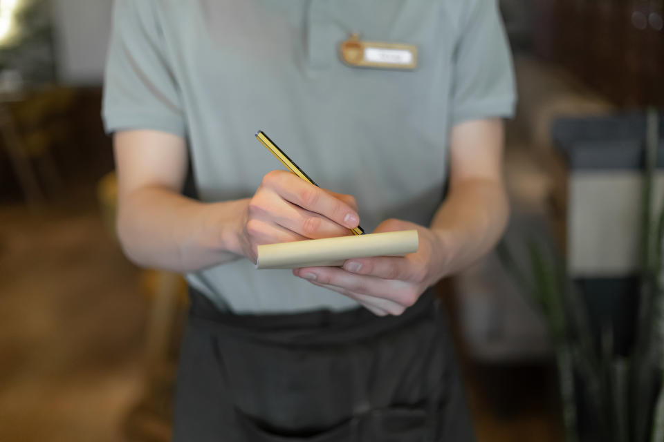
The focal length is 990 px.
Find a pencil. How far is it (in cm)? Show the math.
Location: (293, 166)
Edge pixels: (257, 132), (362, 234)
Size in the image = sqrt((362 - 257)**2 + (234 - 132)**2) = 146 px
Real size ~ 12.6 cm
Distance = focal length * real size / size in the image = 990 * 12.6 / 146 = 85.4 cm
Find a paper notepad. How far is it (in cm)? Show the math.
Location: (336, 249)
Edge pixels: (259, 259), (418, 239)
Size in the image = sqrt((418 - 259)**2 + (259 - 239)**2) = 160 px
Real size ~ 12.8 cm
Distance = focal length * real size / size in the image = 990 * 12.8 / 160 = 79.2 cm
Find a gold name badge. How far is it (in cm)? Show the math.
Location: (377, 54)
Edge pixels: (339, 49), (416, 58)
Size in the image = sqrt((416 - 339)**2 + (58 - 49)**2) = 78 px
Real size ~ 8.1 cm
Distance = focal length * real size / size in the image = 990 * 8.1 / 78 = 102.8 cm
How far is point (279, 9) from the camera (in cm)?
103.9
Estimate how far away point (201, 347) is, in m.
1.073
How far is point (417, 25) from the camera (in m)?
1.055
